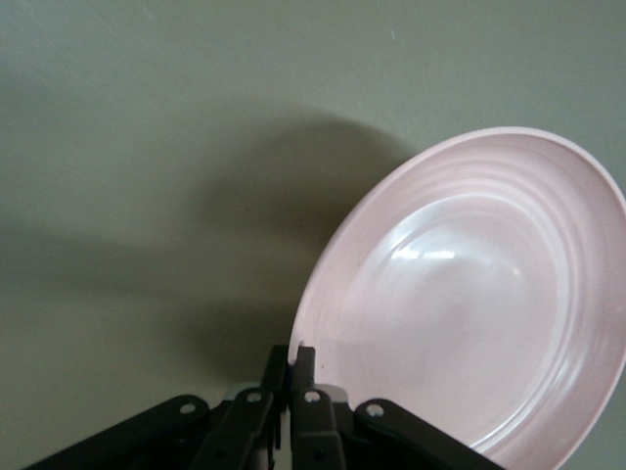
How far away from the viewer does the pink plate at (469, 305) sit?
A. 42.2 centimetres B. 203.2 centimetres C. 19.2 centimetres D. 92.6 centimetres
C.
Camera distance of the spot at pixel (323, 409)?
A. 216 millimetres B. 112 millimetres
B.
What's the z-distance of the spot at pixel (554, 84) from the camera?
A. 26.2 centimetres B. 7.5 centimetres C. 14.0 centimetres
A.
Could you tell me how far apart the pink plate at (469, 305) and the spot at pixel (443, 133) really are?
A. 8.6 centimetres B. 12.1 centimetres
B.
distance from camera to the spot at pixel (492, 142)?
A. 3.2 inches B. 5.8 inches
B.
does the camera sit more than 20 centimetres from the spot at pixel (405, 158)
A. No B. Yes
B.
